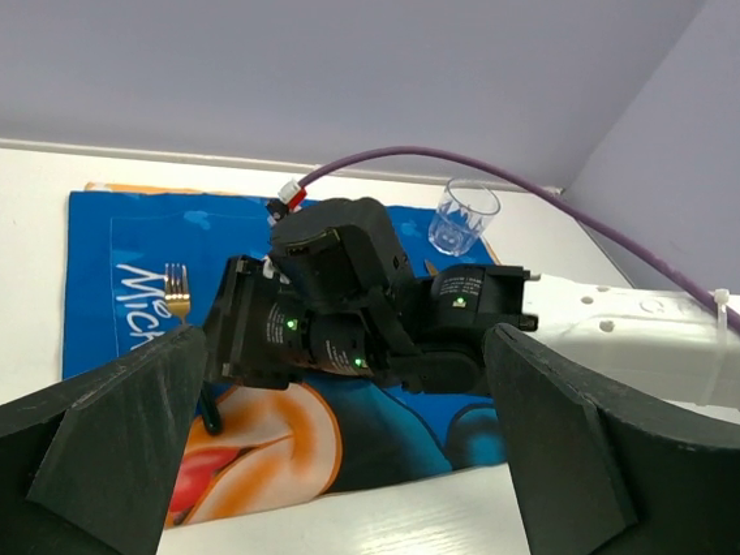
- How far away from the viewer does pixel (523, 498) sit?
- 11.9 cm
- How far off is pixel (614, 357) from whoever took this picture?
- 28.4 cm
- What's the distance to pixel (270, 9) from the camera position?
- 62.1 cm
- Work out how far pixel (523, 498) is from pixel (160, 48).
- 66.3 cm
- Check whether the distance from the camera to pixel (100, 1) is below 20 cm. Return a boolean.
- False
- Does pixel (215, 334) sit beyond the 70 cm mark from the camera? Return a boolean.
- False
